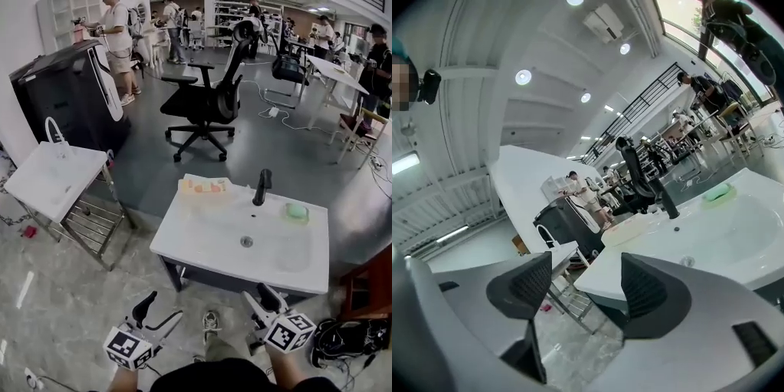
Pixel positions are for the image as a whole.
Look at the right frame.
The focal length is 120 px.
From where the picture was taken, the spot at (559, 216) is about 1.6 m away.
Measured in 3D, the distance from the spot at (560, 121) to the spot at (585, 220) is 6.8 m.
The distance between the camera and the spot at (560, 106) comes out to 5.3 m.
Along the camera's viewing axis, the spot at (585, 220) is 1.8 m out.
